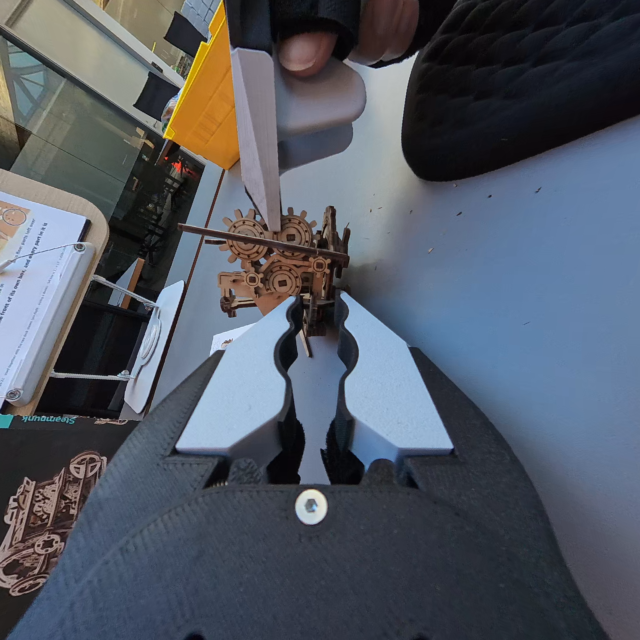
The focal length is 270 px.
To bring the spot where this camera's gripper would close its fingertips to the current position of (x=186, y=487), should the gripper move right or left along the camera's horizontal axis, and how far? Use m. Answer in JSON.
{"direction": "left", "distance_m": 0.028}

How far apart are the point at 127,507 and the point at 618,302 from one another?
14.5cm

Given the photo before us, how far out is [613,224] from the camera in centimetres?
9.3

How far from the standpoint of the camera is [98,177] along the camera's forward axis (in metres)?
3.51

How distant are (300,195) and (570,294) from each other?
23.0 cm

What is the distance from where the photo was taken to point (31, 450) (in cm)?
26.1

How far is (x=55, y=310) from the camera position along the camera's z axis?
333 millimetres

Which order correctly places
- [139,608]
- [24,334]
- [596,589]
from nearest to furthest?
[139,608] → [596,589] → [24,334]

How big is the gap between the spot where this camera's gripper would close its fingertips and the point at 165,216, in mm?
5023

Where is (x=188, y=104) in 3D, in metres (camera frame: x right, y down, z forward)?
(-0.177, -0.291, 0.362)

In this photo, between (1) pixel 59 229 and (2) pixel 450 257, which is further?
(1) pixel 59 229

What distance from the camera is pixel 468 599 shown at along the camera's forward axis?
0.04m

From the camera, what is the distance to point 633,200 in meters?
0.09

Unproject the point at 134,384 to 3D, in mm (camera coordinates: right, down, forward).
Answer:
(-337, 117, 487)

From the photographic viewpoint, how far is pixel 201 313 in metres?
0.36

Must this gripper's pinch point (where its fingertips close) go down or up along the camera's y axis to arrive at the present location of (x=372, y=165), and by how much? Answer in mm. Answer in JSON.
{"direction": "up", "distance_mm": 99}

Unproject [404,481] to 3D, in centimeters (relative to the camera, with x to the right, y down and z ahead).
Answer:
(2.0, 3.8, 6.3)

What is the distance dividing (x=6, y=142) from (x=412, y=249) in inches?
193.23

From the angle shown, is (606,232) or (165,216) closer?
(606,232)

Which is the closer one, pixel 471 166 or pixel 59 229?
pixel 471 166

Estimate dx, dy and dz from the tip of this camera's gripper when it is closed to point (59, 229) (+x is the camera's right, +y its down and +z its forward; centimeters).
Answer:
(-34.6, -10.6, 20.4)

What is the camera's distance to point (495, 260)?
0.383ft

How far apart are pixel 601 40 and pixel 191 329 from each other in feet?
1.33

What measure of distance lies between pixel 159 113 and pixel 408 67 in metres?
3.17

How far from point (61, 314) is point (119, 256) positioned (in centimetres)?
424.5

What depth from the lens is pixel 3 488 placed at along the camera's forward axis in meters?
0.25

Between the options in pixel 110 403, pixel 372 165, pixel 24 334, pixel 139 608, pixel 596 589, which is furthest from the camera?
pixel 110 403
